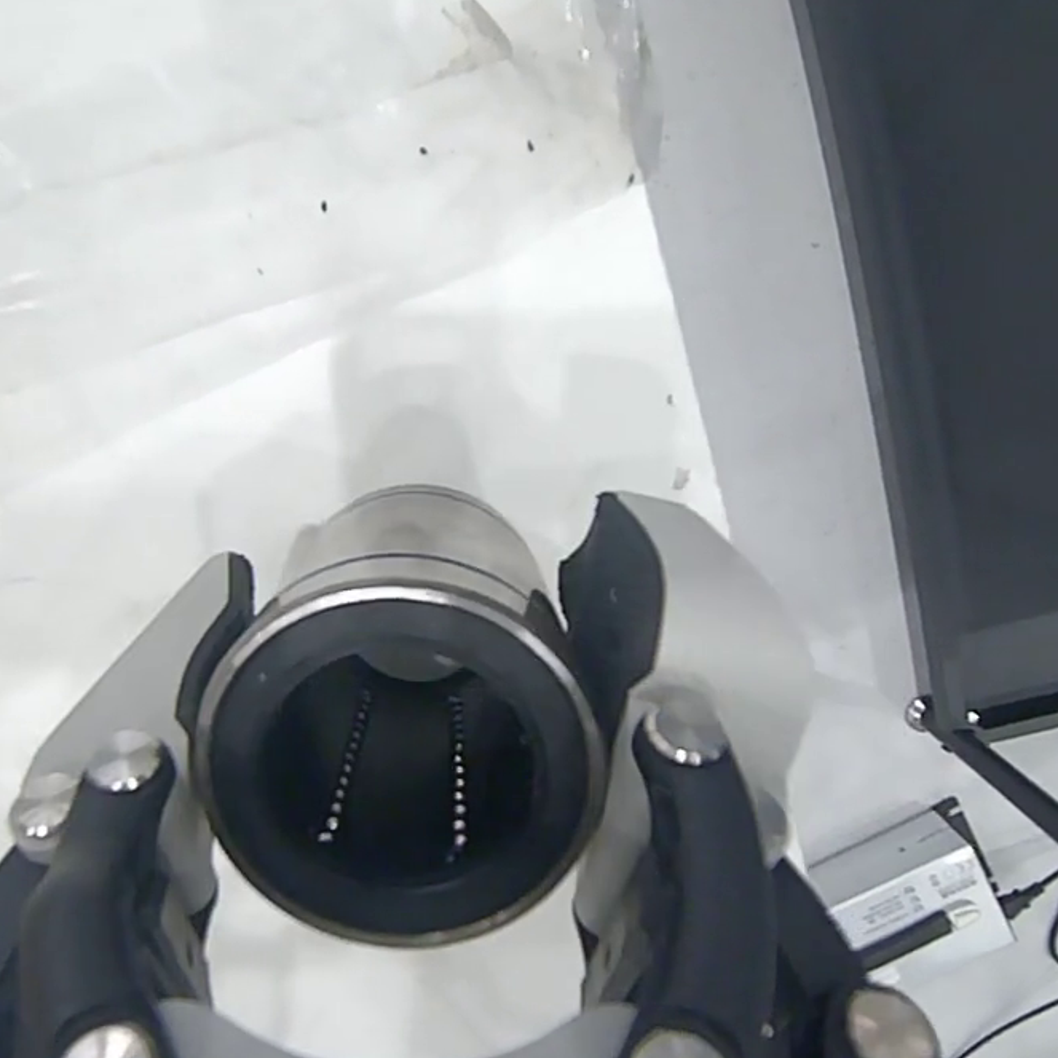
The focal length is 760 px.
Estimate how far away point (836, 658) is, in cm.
79.5
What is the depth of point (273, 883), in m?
0.10
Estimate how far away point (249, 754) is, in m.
0.10
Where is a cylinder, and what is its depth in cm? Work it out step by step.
Location: (420, 631)
Edge pixels: (206, 803), (568, 655)
Size in pixels = √((568 − 206)² + (803 − 655)²) = 391 px
Physical size ≈ 4.9 cm
Distance from the camera = focal length × physical size / size in pixels = 760 × 4.9 / 391 = 9.5 cm
